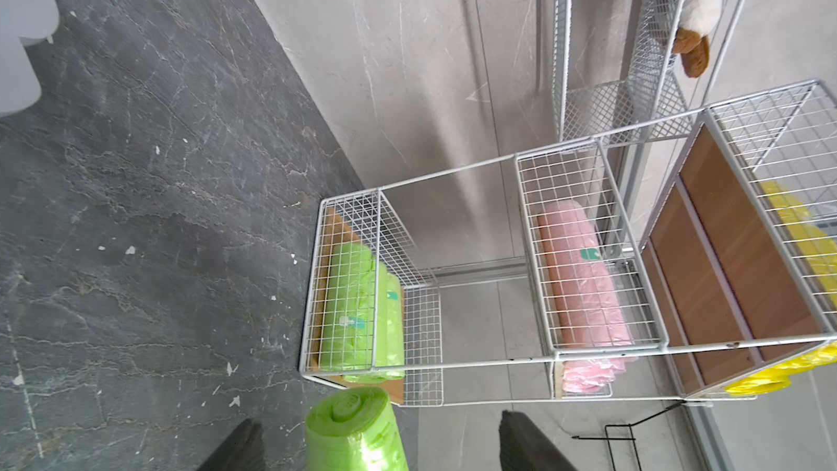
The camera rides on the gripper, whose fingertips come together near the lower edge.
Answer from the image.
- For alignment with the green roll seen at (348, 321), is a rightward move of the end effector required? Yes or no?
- No
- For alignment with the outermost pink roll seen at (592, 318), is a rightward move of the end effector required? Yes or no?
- Yes
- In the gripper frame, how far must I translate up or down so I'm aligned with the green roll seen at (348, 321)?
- Down by 14.8 cm
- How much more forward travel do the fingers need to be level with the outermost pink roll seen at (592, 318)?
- Roughly 16.5 cm
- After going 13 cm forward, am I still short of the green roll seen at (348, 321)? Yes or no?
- Yes
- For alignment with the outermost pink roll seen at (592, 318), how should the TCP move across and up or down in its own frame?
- Right by 16.9 cm, down by 9.3 cm
